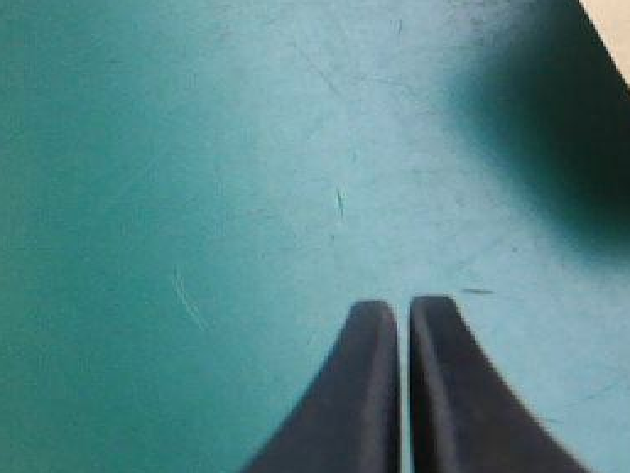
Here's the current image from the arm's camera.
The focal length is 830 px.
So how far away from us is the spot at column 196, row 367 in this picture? about 25.2 cm
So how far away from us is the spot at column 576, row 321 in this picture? about 24.8 cm
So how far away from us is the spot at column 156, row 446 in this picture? about 24.6 cm
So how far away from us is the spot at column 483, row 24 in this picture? about 28.1 cm
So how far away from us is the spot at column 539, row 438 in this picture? about 8.2 cm
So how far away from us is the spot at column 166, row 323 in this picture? about 25.6 cm
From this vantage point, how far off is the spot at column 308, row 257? about 25.9 cm
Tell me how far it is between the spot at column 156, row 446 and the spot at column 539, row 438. about 18.0 cm
